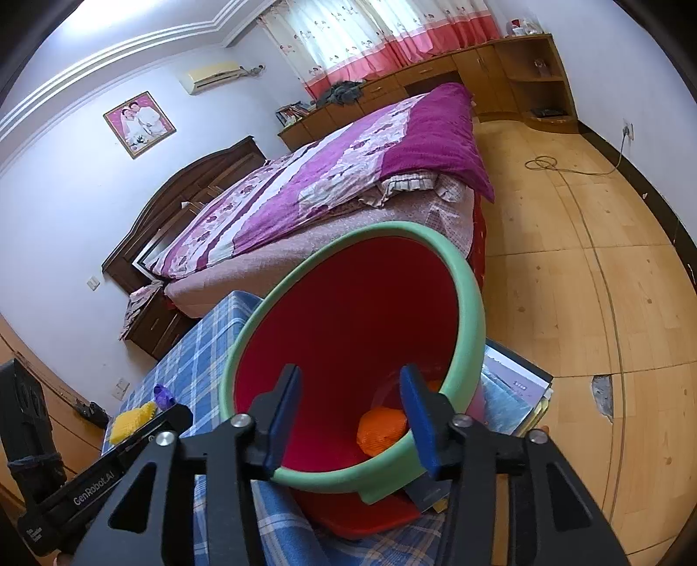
Between the surface at (264, 236) and the red bin @ (473, 314), the nearer to the camera turns out to be the red bin @ (473, 314).
Going straight from the red bin @ (473, 314) to the surface at (264, 236) covers 83.2 cm.
The surface at (357, 506) lies at roughly 21.7 cm from the camera.
From the camera's viewpoint, the farther of the surface at (288, 178) and the surface at (285, 362) is the surface at (288, 178).
Looking through the camera, the surface at (431, 213) is about 50.0 cm away.
From the viewpoint of this photo, the surface at (512, 158) is 128.0 cm away.
From the viewpoint of this photo, the surface at (495, 454) is 6.1 cm away.
